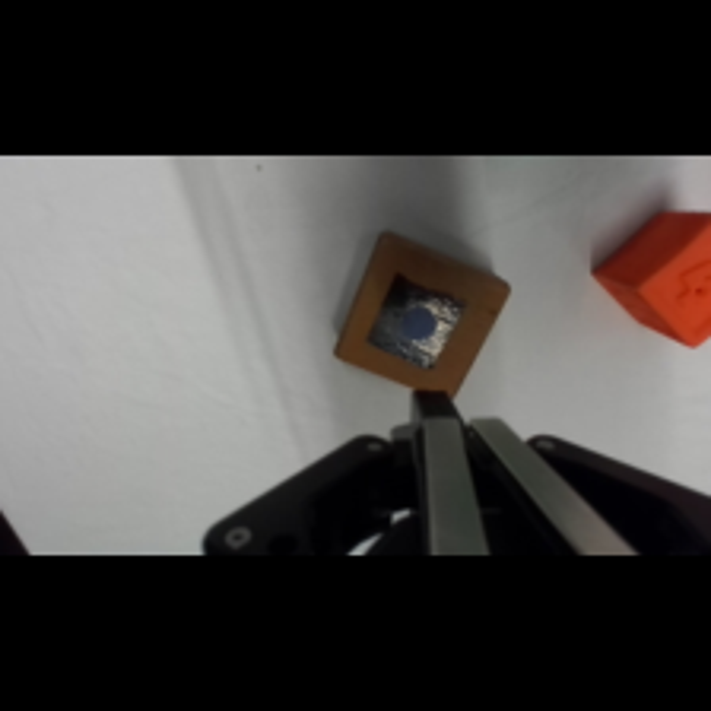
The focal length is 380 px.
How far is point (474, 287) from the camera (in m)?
0.24
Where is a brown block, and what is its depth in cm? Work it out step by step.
Position in the image: (484, 296)
Edges: (360, 293), (480, 343)
Size in the image = √((480 − 360)² + (343 − 293)²) = 130 px
Real size ≈ 8.6 cm
Distance = focal length × real size / size in the image = 380 × 8.6 / 130 = 25.1 cm
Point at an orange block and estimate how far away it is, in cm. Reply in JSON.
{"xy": [661, 274], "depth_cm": 22.2}
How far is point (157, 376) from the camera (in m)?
0.32
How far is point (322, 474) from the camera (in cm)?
10.0
